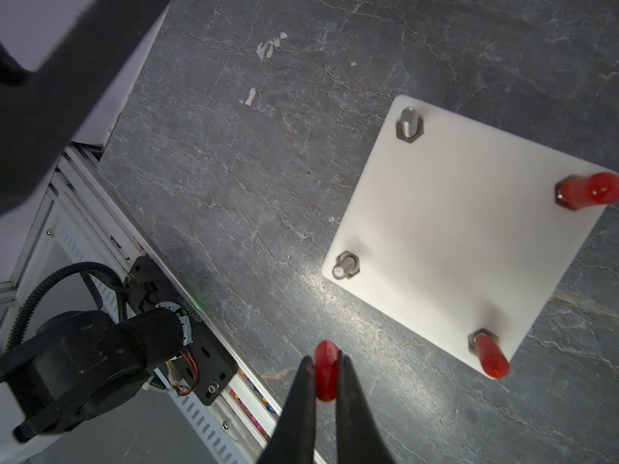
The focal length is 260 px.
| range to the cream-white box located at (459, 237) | 13.1cm |
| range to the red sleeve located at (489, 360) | 11.4cm |
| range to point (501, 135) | 12.2cm |
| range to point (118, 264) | 39.2cm |
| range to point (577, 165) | 11.2cm |
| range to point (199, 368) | 34.1cm |
